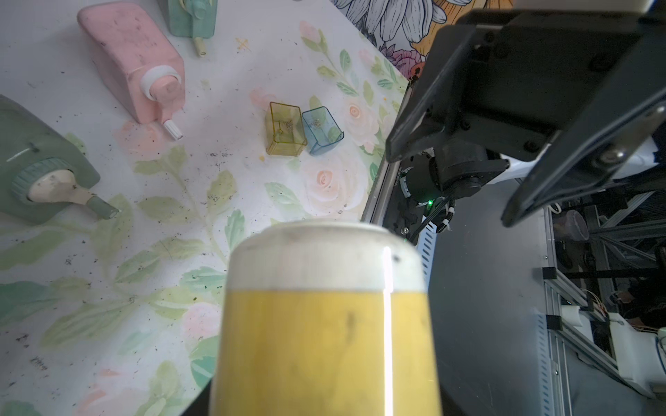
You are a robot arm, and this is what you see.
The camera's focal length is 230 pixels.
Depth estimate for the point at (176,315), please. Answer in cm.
22.7 cm

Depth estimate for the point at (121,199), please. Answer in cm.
23.2 cm

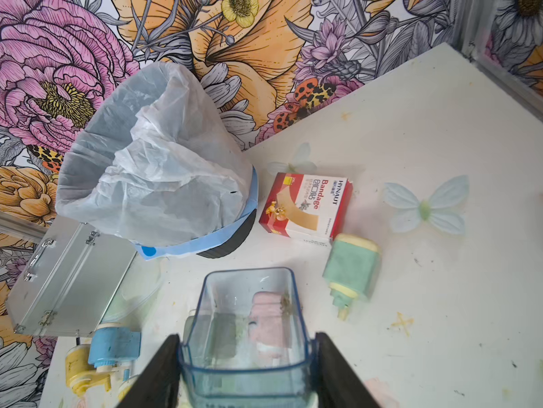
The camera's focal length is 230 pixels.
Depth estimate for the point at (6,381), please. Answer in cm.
48.2 cm

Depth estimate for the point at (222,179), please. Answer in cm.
30.3 cm

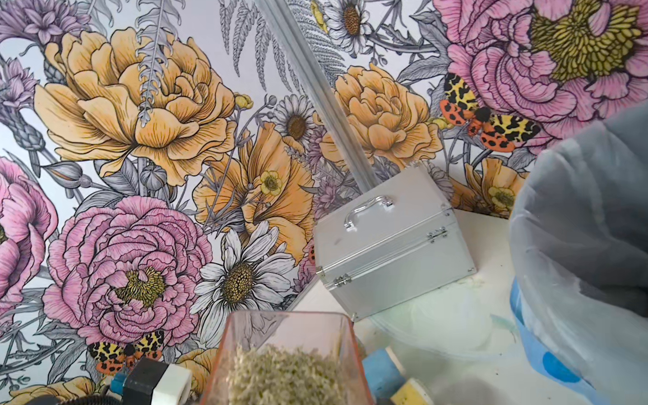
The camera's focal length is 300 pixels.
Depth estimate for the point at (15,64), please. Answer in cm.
46.6 cm

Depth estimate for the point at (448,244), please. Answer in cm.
55.1 cm

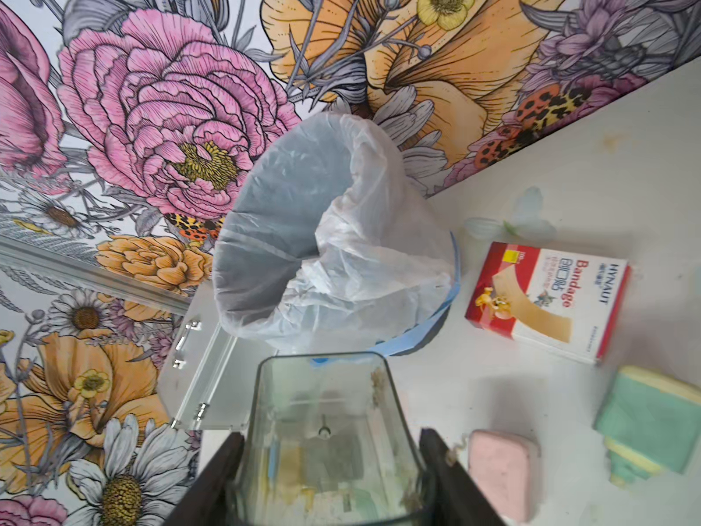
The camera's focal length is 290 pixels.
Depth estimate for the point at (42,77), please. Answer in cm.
34.2 cm

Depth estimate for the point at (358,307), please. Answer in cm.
25.3 cm

